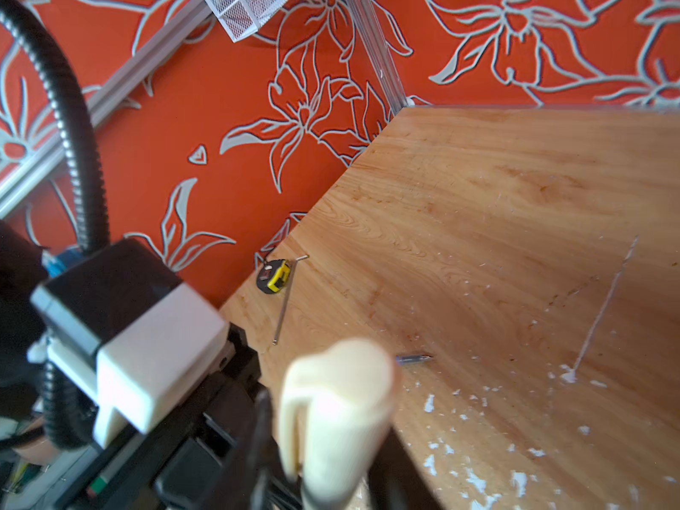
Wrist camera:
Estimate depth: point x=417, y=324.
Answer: approximately 16.2 inches
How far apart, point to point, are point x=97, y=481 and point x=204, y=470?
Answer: approximately 1.7 inches
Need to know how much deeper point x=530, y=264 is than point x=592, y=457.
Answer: approximately 4.5 inches
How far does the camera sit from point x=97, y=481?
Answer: approximately 4.4 inches
